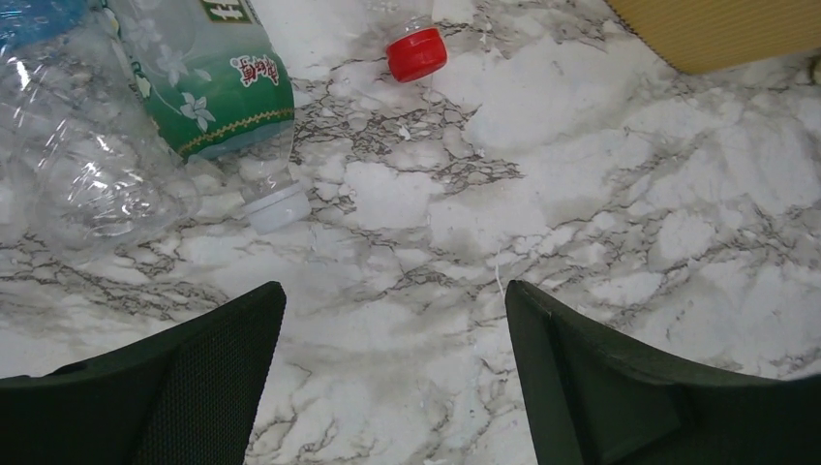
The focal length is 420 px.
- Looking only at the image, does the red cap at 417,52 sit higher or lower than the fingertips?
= higher
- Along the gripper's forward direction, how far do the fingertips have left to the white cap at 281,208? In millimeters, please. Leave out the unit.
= 57
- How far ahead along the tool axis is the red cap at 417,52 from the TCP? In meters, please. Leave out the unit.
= 0.132
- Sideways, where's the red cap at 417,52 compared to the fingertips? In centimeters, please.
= right: 1.0
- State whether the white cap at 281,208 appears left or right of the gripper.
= left
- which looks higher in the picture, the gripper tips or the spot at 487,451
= the gripper tips
